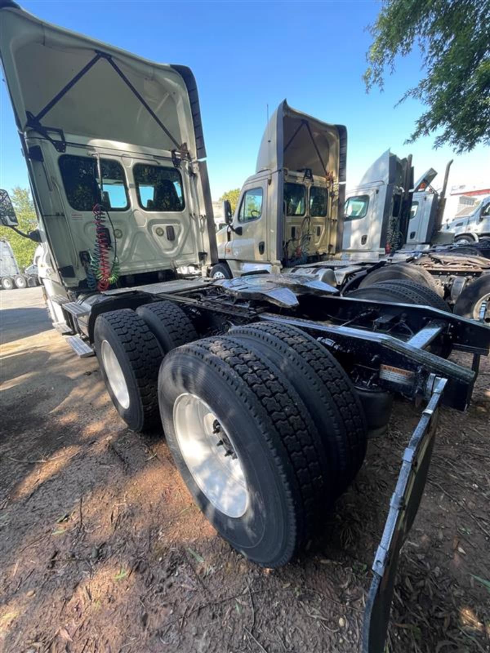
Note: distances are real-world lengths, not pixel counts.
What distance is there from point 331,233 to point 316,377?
678 centimetres

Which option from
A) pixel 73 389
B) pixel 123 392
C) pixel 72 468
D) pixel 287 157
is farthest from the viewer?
pixel 287 157

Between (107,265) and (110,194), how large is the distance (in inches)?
40.8

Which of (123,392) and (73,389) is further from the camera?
(73,389)

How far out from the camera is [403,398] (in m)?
3.02

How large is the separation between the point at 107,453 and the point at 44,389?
2.05 meters

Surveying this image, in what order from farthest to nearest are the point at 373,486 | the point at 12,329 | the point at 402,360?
the point at 12,329 > the point at 373,486 > the point at 402,360

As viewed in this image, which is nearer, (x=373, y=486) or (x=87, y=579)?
(x=87, y=579)

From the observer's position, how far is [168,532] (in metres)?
1.81

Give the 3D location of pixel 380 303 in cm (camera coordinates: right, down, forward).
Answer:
(113, -19, 241)

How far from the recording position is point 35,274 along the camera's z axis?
65.6 feet

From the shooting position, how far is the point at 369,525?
5.72 ft

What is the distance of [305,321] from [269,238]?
462cm

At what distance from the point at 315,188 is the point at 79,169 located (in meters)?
5.03

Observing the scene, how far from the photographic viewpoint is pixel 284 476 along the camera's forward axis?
1267 millimetres

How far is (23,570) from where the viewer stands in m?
1.65

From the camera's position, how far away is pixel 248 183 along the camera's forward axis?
6.54m

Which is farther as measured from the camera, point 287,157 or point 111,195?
point 287,157

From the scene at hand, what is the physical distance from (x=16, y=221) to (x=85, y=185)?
1048mm

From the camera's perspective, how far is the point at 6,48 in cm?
309

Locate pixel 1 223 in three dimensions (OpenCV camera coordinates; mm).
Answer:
(-3257, -1373, 3857)

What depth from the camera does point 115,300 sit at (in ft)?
10.9

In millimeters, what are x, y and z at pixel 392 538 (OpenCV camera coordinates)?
(440, 634, 862)
